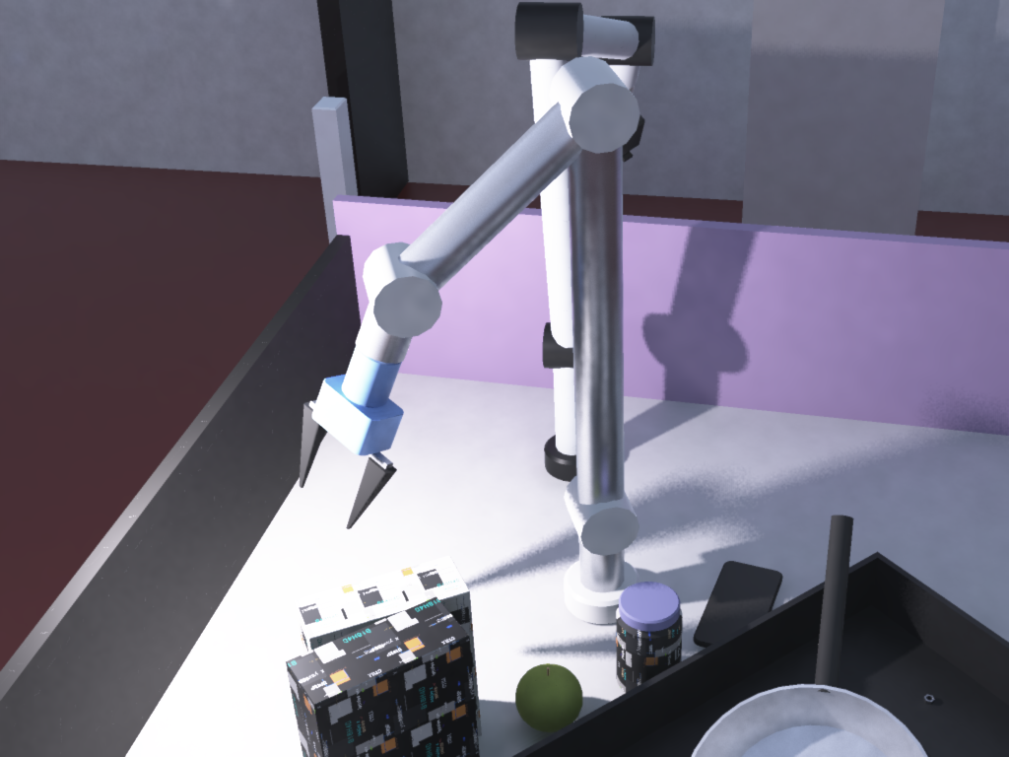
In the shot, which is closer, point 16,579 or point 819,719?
point 819,719

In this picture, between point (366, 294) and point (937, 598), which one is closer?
point (937, 598)

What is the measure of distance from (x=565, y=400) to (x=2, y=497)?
1.722 m

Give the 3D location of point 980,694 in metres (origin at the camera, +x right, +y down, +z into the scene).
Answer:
(0.510, 0.338, 1.464)

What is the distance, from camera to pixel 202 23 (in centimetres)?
412.7

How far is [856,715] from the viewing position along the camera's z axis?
4.229ft

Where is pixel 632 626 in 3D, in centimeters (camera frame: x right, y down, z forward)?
(13.3, 25.9, 142.9)

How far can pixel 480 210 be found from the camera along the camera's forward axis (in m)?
1.292

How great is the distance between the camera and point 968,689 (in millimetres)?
1471

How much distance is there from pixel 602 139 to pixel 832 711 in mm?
583

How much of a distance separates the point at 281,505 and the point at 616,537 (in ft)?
1.645

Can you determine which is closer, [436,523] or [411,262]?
[411,262]

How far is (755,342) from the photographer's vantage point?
6.153ft

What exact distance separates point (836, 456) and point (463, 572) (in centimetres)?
53.6

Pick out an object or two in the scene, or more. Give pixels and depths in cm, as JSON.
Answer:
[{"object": "jar", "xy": [646, 633], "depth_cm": 142.6}]

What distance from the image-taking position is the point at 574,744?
1369mm

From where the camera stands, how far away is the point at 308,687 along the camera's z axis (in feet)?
4.038

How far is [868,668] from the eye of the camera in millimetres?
1503
